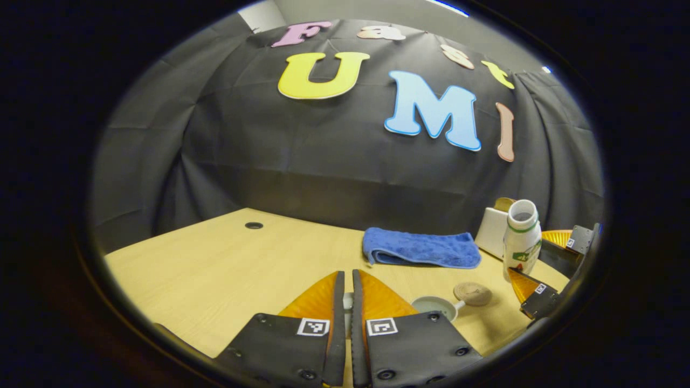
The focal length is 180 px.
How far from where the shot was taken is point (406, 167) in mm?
621

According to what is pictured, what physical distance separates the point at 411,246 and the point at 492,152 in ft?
2.079

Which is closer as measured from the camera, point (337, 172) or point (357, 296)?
point (357, 296)

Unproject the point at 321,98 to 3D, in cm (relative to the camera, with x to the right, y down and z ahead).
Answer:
(-11.2, -45.6, 59.0)

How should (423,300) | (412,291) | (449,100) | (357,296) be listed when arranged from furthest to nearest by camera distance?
(449,100) → (412,291) → (423,300) → (357,296)

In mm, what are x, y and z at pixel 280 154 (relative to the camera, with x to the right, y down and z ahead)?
(-275, -199, 645)

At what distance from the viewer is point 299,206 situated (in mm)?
689

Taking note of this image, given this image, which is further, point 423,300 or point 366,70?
point 366,70

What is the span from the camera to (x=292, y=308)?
7.1cm

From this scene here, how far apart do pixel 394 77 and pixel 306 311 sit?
0.852 metres

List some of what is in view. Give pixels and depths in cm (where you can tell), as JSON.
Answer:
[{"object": "blue cloth", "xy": [420, 249], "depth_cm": 43.8}, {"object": "coaster", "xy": [473, 293], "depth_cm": 23.7}, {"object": "teapot", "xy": [433, 305]}, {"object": "table", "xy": [215, 269], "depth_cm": 23.4}]

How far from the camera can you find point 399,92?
57.0 centimetres

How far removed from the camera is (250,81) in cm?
53.2

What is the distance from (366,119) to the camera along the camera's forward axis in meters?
0.601

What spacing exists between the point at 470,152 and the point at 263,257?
832mm

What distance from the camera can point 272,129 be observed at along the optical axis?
2.034ft

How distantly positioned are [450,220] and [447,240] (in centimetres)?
14.6

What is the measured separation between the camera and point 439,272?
1.192ft
